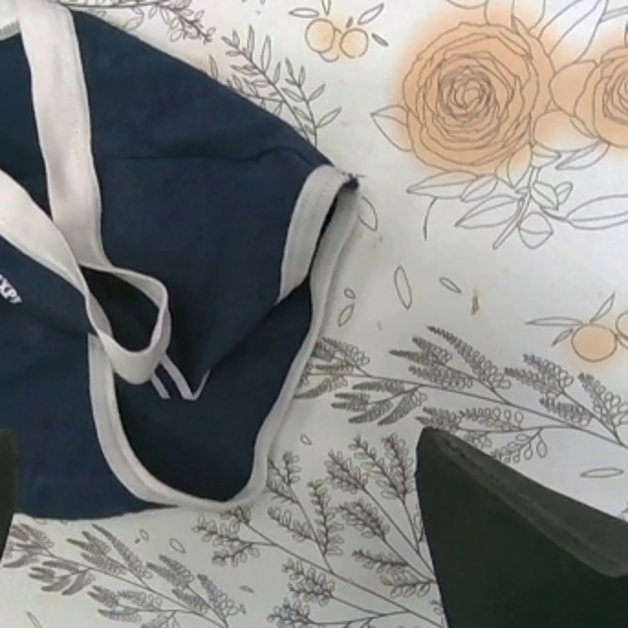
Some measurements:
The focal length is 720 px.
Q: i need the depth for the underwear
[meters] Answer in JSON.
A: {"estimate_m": 0.223}
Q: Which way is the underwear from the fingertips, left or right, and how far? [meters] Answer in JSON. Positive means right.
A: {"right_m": -0.065}
